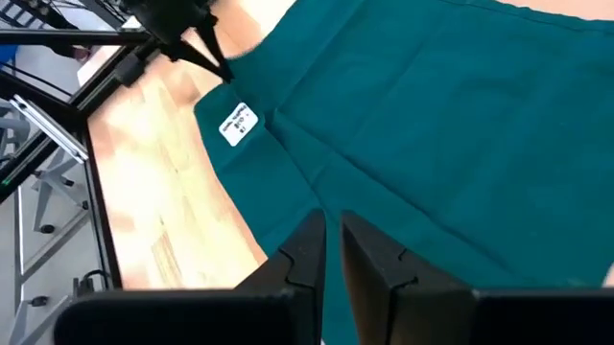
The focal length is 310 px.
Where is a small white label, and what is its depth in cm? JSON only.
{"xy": [240, 123], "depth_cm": 41.6}
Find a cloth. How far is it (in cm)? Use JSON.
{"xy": [432, 102], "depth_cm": 31.0}
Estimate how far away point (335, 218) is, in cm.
31.0
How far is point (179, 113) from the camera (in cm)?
49.1
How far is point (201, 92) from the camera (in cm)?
48.6
